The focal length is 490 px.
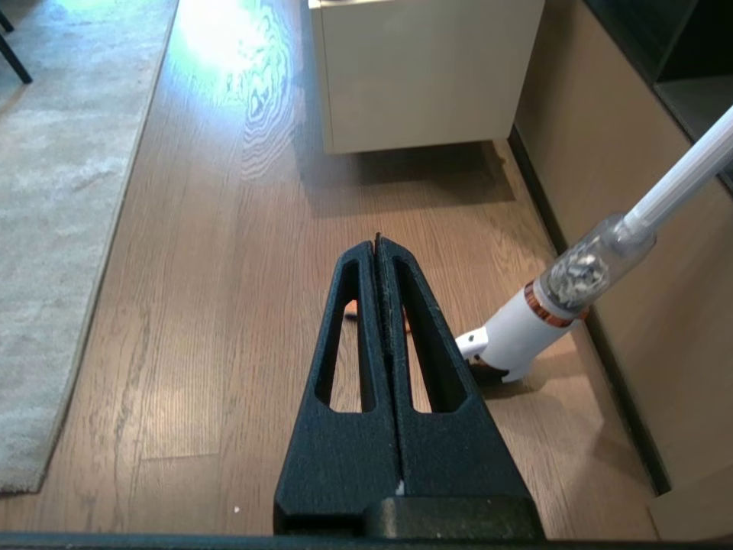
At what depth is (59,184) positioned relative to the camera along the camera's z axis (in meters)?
1.106

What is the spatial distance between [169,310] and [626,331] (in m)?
0.786

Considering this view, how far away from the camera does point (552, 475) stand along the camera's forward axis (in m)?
0.733

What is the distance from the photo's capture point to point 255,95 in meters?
1.313

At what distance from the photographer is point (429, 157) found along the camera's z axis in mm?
1162

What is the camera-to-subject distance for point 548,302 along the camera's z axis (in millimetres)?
641

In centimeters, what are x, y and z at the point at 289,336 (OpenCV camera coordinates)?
(-14.4, 11.1, 87.2)

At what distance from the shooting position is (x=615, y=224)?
0.584 meters

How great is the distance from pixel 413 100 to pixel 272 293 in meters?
0.451

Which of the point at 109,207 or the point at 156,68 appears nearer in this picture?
the point at 109,207

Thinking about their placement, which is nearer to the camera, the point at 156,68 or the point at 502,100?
the point at 502,100

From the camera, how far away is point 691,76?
65.1 centimetres

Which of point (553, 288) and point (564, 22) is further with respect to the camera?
point (564, 22)

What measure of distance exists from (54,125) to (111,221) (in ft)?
1.436

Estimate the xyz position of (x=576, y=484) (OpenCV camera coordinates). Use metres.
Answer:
(0.301, 0.305, 0.724)

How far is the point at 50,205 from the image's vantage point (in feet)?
3.495

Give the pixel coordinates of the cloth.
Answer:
(350, 311)

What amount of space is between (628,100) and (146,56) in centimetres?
134.4
